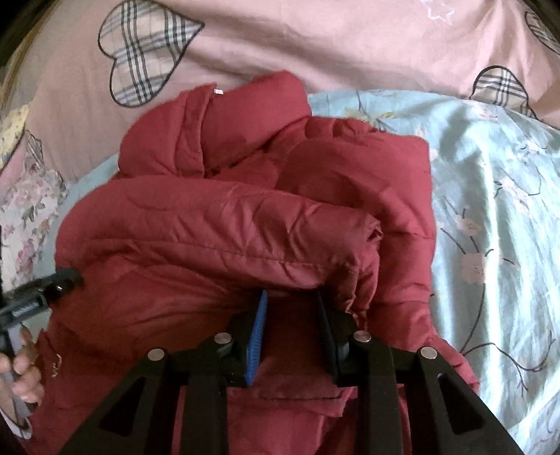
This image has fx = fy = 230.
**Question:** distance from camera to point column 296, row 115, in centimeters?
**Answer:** 21.8 cm

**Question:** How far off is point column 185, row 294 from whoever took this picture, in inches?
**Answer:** 4.5 in

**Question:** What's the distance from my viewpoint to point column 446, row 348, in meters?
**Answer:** 0.080 m

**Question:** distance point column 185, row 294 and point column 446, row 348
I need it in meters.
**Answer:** 0.145 m

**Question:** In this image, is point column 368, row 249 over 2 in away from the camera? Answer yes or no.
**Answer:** Yes

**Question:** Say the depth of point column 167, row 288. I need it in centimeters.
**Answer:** 11.6 cm

